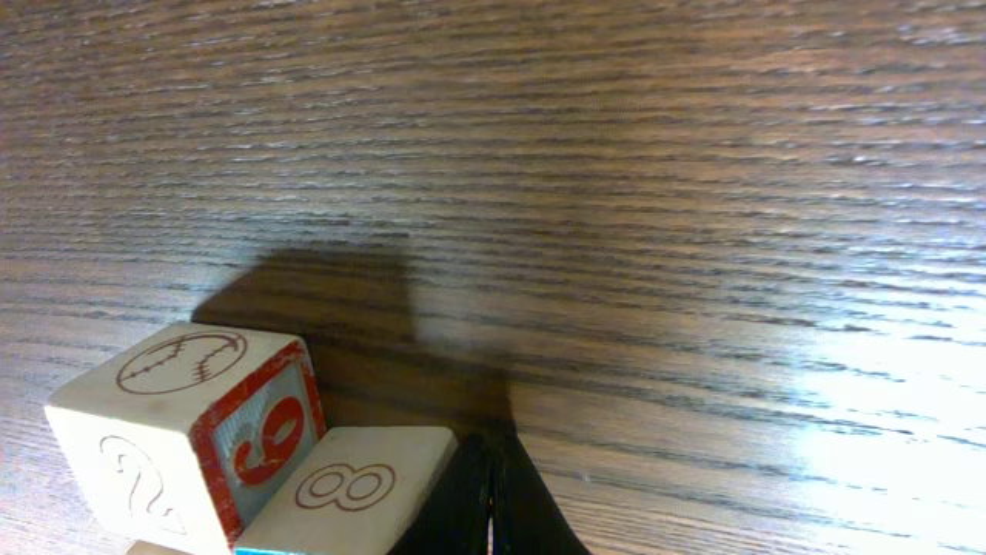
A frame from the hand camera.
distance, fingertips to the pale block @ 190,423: 5 cm
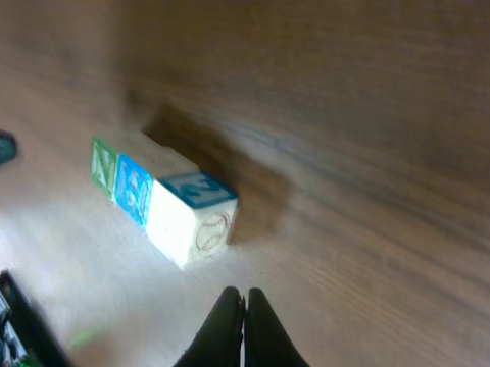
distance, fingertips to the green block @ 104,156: 12 cm
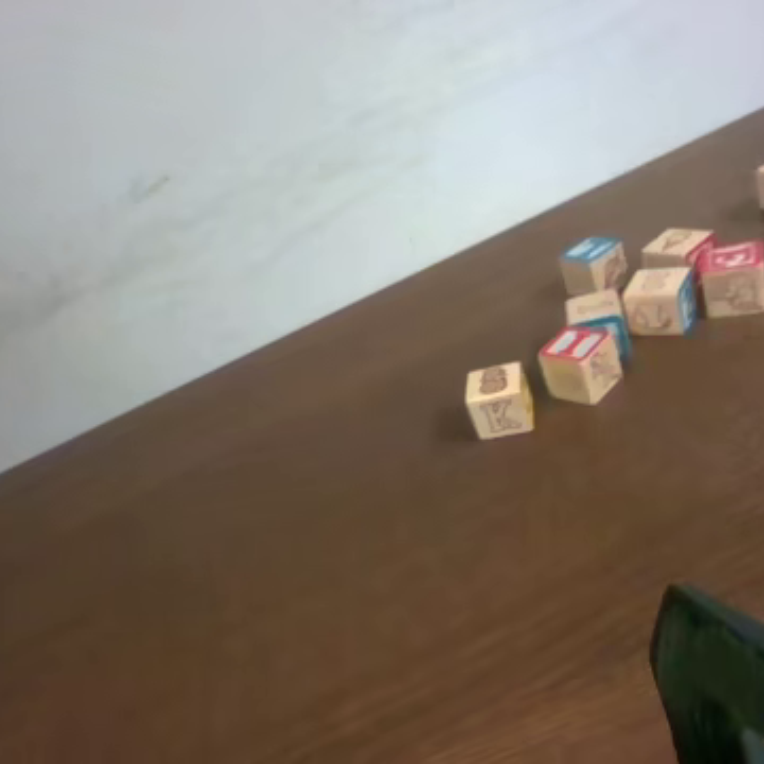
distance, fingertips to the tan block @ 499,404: 30 cm
